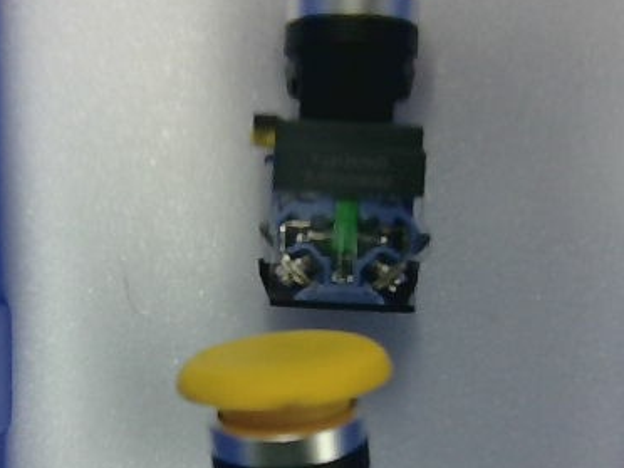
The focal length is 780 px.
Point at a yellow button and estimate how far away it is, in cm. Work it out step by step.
Location: (301, 369)
Endpoints: (182, 372), (390, 372)
Apparent size = 390 - 182 = 208 px
Real size ≈ 3.9 cm
Depth = focal length × real size / apparent size = 780 × 3.9 / 208 = 14.6 cm
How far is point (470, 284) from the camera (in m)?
0.201
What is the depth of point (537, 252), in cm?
19.9
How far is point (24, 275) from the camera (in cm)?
20.1
